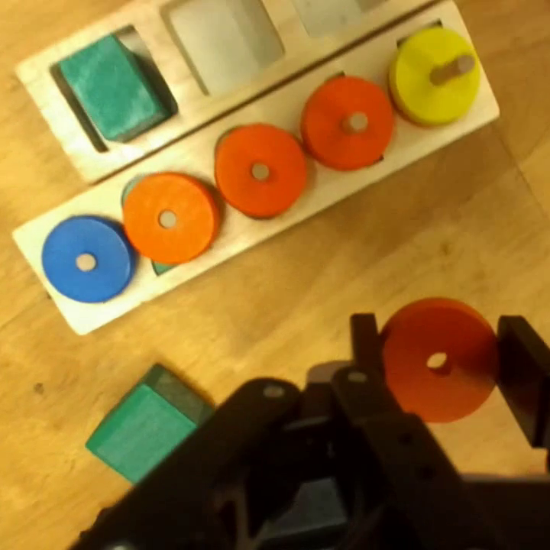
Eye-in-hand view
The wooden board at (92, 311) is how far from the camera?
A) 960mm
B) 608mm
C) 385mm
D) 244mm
D)
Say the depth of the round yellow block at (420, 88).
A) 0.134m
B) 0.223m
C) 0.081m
B)
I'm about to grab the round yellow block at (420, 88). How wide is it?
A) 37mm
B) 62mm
A)
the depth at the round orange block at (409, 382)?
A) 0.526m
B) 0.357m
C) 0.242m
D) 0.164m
D)
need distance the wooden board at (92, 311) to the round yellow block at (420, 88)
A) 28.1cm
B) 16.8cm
B)
